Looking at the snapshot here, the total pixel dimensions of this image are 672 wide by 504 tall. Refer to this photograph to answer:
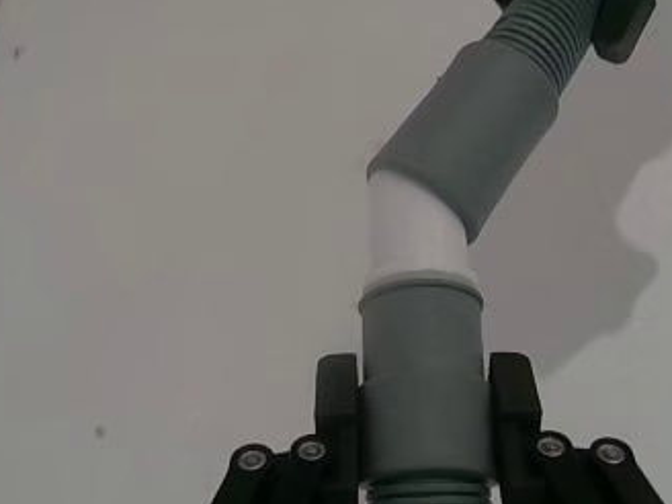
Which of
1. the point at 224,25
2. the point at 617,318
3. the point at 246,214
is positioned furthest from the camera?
the point at 224,25

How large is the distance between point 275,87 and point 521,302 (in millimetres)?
192

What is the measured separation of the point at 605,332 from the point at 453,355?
0.18 meters

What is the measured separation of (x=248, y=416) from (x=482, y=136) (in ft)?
0.66

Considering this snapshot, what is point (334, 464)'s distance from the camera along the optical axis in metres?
0.15

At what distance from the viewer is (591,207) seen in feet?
1.14

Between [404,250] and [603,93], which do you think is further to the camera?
[603,93]

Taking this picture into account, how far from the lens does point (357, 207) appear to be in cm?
38.4

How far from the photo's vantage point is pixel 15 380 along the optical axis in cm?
38.7

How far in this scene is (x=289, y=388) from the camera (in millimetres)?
342

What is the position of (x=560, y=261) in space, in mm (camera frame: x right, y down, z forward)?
(95, 4, 336)

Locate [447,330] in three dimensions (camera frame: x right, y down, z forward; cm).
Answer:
(2.3, 1.6, 16.1)

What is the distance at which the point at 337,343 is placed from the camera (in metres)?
0.35

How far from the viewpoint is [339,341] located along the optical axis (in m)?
0.35

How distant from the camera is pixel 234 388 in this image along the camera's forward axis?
1.148 feet

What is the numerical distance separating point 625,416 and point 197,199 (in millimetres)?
234

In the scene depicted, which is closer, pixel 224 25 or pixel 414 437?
pixel 414 437

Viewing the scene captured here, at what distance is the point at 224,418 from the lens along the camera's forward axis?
34.3 cm

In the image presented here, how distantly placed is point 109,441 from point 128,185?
14.3 centimetres

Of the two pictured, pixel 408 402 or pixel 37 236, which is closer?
pixel 408 402

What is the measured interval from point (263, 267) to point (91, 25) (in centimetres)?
23.6

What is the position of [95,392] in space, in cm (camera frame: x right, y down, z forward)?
(-10.8, 6.4, 37.0)

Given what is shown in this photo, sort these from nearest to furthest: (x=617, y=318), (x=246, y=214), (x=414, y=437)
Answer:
(x=414, y=437) < (x=617, y=318) < (x=246, y=214)
